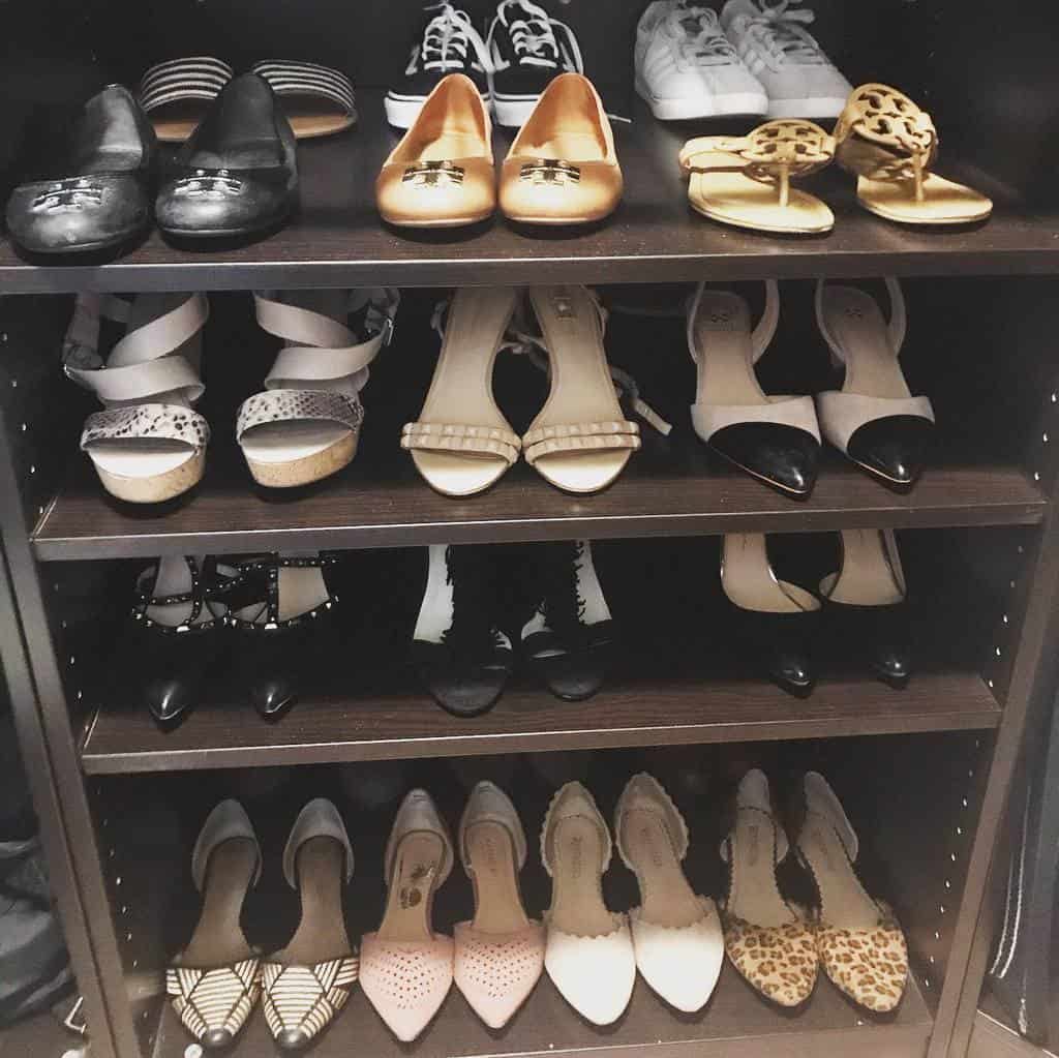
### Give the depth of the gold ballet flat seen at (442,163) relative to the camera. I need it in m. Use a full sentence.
The range from the camera to the gold ballet flat seen at (442,163) is 1.181 m.

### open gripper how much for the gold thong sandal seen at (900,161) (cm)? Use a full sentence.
The real-world width of the gold thong sandal seen at (900,161) is close to 7.1 cm.

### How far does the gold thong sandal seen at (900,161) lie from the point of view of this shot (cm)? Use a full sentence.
The distance from the camera to the gold thong sandal seen at (900,161) is 119.6 cm.

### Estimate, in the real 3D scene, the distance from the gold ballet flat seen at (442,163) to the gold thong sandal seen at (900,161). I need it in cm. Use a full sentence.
The direct distance between the gold ballet flat seen at (442,163) and the gold thong sandal seen at (900,161) works out to 31.1 cm.

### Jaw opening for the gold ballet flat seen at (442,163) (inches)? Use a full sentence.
The width of the gold ballet flat seen at (442,163) is 2.7 in.

